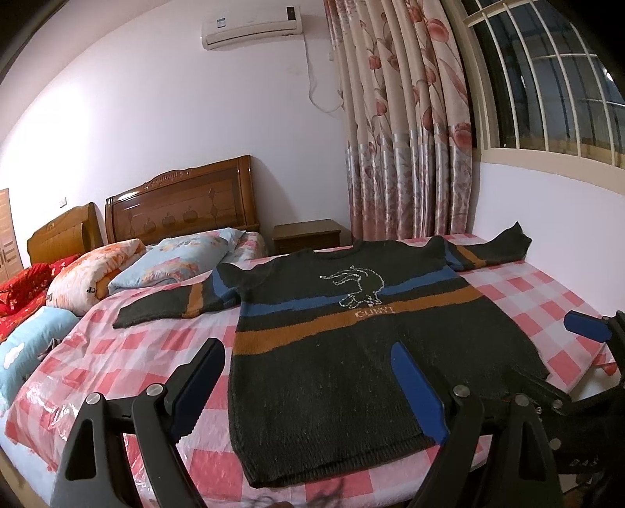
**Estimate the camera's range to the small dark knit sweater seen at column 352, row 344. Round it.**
The depth of the small dark knit sweater seen at column 352, row 344 is 30 centimetres.

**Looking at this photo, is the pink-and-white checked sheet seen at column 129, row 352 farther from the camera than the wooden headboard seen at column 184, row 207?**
No

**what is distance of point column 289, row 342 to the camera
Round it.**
In camera coordinates, point column 289, row 342 has a depth of 32 centimetres.

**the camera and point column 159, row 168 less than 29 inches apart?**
No

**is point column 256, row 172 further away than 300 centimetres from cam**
No

